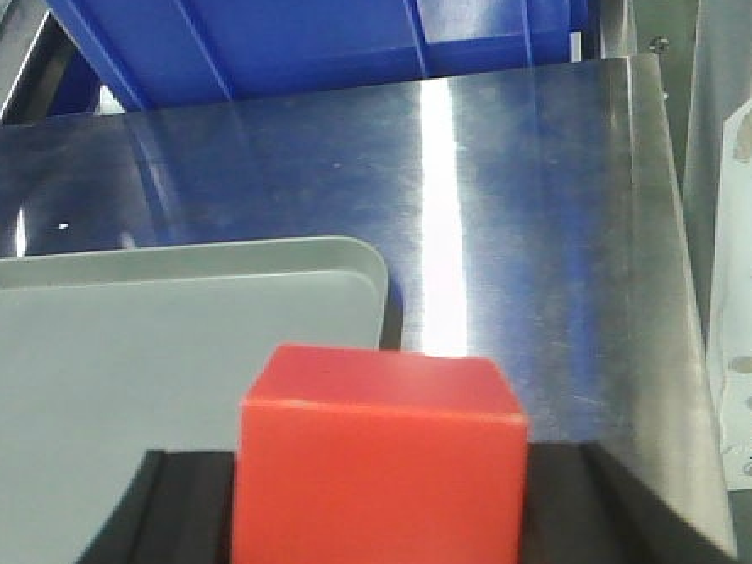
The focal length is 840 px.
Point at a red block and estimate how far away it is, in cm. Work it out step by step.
Position in the image: (380, 470)
Endpoints: (235, 505), (519, 527)
Span in the image = √((519 - 235)² + (527 - 505)²) = 285 px
Physical span ≈ 3.3 cm
Depth = focal length × physical span / span in the image = 840 × 3.3 / 285 = 9.7 cm
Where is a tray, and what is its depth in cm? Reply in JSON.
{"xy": [41, 368], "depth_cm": 41.9}
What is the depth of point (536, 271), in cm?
38.9
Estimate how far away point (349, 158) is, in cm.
48.1
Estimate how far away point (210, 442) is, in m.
0.363
